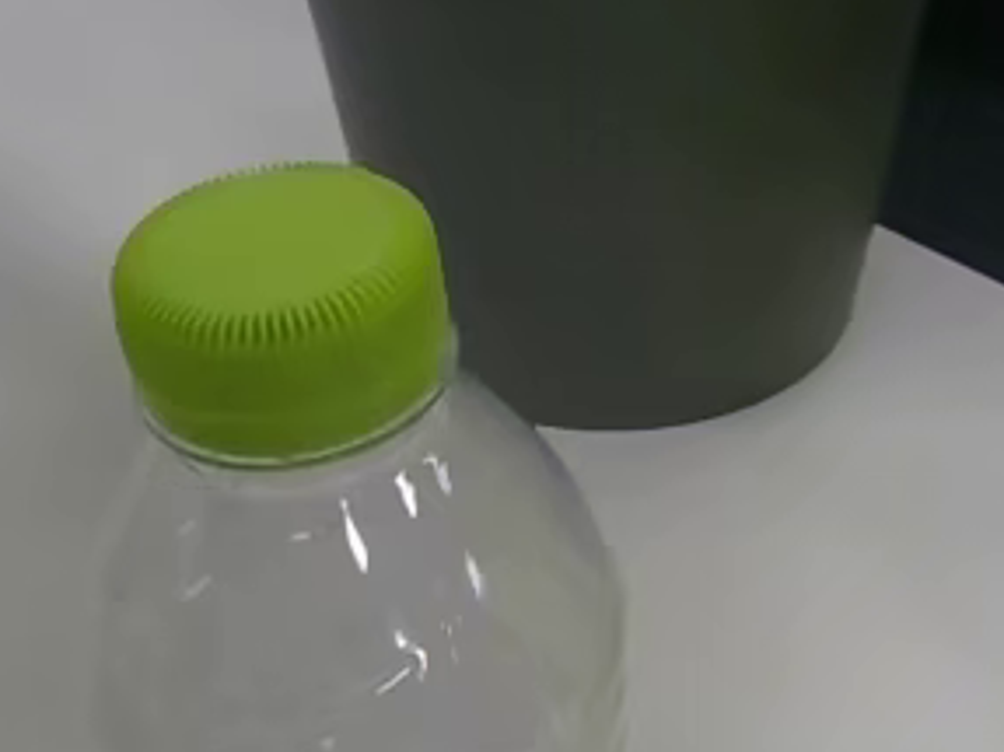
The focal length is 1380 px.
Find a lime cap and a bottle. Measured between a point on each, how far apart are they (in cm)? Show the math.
Lime cap: pixel (271, 316), depth ≈ 12.1 cm
Bottle: pixel (372, 680), depth ≈ 13.7 cm
Offset across the image ≈ 3.4 cm
Depth offset = 13.7 − 12.1 = 1.6 cm
Total distance = √(offset across the image² + depth offset²) = √(3.4² + 1.6²) = 3.8 cm
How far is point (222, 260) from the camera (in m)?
0.127
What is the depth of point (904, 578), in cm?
36.4
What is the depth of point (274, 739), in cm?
13.9
